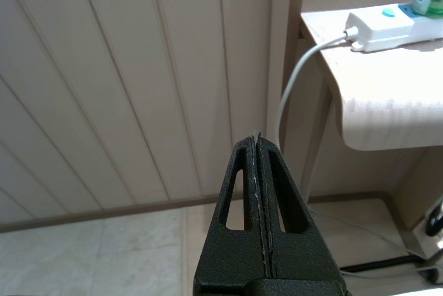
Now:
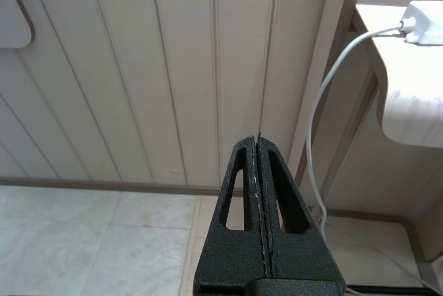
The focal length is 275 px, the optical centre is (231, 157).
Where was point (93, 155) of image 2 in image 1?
[67, 189]
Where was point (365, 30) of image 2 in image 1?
[313, 42]
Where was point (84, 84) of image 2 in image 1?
[41, 121]
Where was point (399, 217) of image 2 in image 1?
[377, 192]
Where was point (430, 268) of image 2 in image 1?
[412, 235]
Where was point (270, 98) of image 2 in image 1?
[235, 104]
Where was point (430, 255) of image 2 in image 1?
[411, 223]
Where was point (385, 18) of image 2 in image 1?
[329, 24]
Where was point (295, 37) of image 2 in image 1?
[249, 42]
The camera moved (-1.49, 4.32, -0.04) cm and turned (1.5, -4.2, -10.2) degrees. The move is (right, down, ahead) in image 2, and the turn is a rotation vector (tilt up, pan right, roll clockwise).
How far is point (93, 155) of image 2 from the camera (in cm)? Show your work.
In image 1: (67, 189)
Lens distortion: small
Without the rotation = (67, 189) rotated by (-1.5, 4.2, 10.2) degrees = (89, 168)
Disparity in y = 168 - 155 = 13 px
Pixels from centre = 168 - 157 = 11 px
Depth = (focal length * move down - pixels from centre * move ahead) / disparity = (275 * 4.32 - 11 * (-0.04)) / 13 = (1188 - (-0.44)) / 13 = 1188.44 / 13 = 91.4 cm
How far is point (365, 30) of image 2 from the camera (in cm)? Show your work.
In image 1: (313, 42)
Lens distortion: small
Without the rotation = (313, 42) rotated by (-1.5, 4.2, 10.2) degrees = (353, 66)
Disparity in y = 66 - 30 = 36 px
Pixels from centre = 66 - 157 = -91 px
Depth = (focal length * move down - pixels from centre * move ahead) / disparity = (275 * 4.32 - (-91) * (-0.04)) / 36 = (1188 - 3.64) / 36 = 1184.36 / 36 = 32.9 cm
